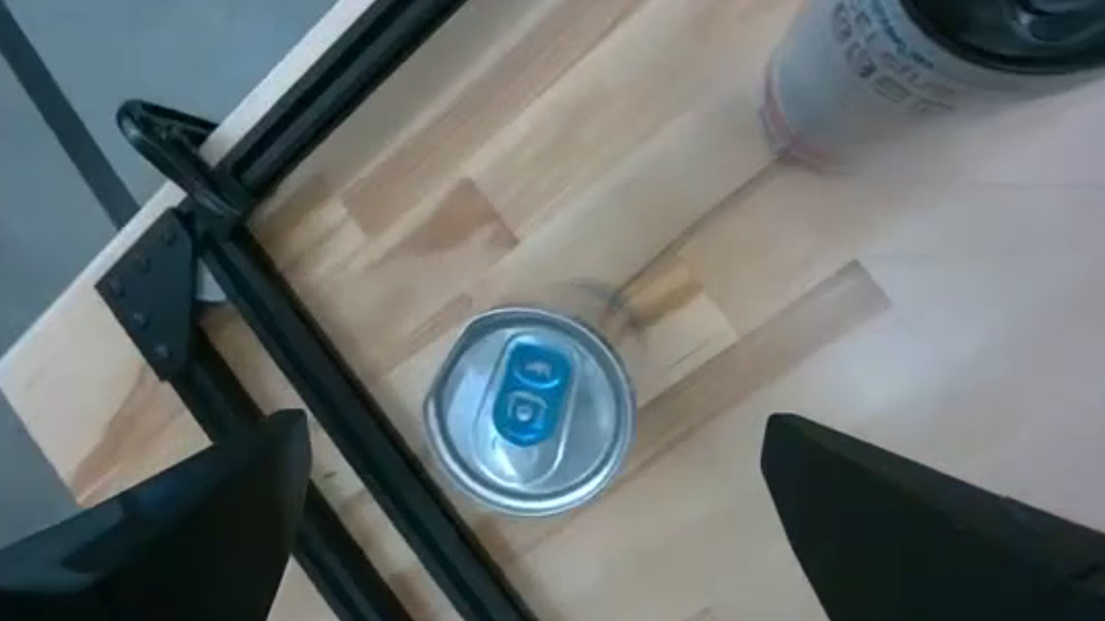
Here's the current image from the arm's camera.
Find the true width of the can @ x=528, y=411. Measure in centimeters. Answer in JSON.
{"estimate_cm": 5.2}
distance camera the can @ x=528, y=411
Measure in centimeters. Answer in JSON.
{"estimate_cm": 16.1}
